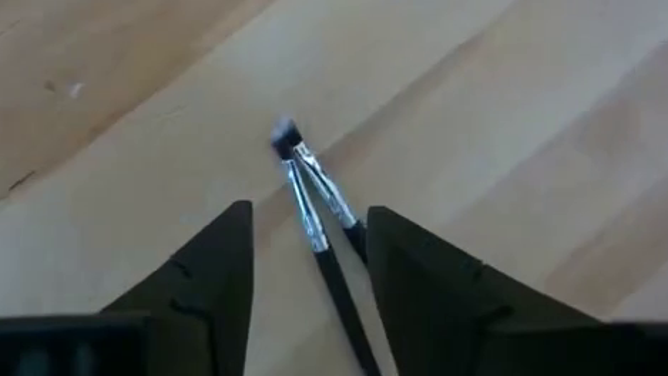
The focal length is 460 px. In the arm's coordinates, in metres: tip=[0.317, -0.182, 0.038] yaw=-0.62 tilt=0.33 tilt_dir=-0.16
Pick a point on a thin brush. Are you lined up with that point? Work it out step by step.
Thin brush: at (288, 137)
Going straight down, the gripper lands at: (278, 186)
Error right in the picture: about 0.003 m
Error up in the picture: about 0.015 m
Picture right, in the arm's axes = (cos(yaw), sin(yaw)) = (cos(-0.62), sin(-0.62)) = (0.814, -0.581)
Picture up, in the arm's axes = (-sin(yaw), cos(yaw)) = (0.581, 0.814)
Move = error right * picture right + error up * picture up = 0.003 * (0.814, -0.581) + 0.015 * (0.581, 0.814) = (0.011, 0.010) m
Goal = tip + move = (0.317, -0.182) + (0.011, 0.010) = (0.328, -0.172) m
Distance to move = sqrt(0.011^2 + 0.010^2) = 0.015 m
Lined up (within 0.02 m)? 0.015 < 0.02, so yes
